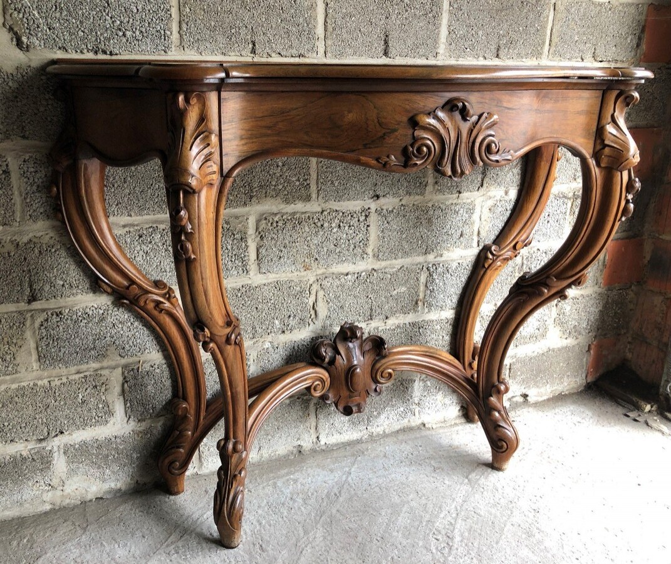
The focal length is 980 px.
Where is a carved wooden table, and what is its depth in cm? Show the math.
Position in the image: (347, 132)
Edge pixels: (77, 245), (633, 177)
Apparent span = sqrt((633 - 77)^2 + (245 - 177)^2) = 560 px
Real span: about 113.2 cm
Depth = focal length * real span / apparent span = 980 * 113.2 / 560 = 198.1 cm
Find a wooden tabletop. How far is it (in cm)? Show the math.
Position in the image: (334, 73)
Edge pixels: (52, 67), (649, 73)
Apparent span = sqrt((649 - 52)^2 + (73 - 67)^2) = 597 px
Real span: about 112.8 cm
Depth = focal length * real span / apparent span = 980 * 112.8 / 597 = 185.2 cm
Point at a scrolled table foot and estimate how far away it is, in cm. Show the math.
Position in the image: (230, 490)
Edge pixels: (227, 547), (233, 440)
Apparent span = sqrt((233 - 227)^2 + (547 - 440)^2) = 107 px
Real span: about 23.3 cm
Depth = focal length * real span / apparent span = 980 * 23.3 / 107 = 213.4 cm
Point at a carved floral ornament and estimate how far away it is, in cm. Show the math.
Position in the image: (451, 140)
Edge pixels: (377, 159), (494, 133)
Apparent span = sqrt((494 - 377)^2 + (159 - 133)^2) = 120 px
Real span: about 23.6 cm
Depth = focal length * real span / apparent span = 980 * 23.6 / 120 = 192.7 cm
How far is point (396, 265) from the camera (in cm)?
245.9
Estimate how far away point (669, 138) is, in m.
2.729
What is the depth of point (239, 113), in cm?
180.7
